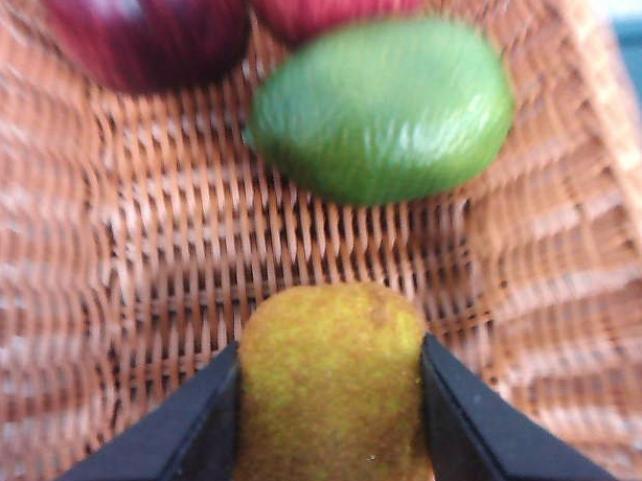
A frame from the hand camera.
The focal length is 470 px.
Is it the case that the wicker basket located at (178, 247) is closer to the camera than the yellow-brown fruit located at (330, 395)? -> no
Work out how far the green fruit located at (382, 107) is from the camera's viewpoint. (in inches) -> 5.2 inches
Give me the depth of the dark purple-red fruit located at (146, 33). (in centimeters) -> 14.1 centimeters
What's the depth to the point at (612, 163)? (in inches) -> 5.1 inches
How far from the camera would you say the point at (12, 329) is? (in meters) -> 0.129 meters
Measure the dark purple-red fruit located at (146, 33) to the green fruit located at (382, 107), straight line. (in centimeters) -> 7.3 centimeters
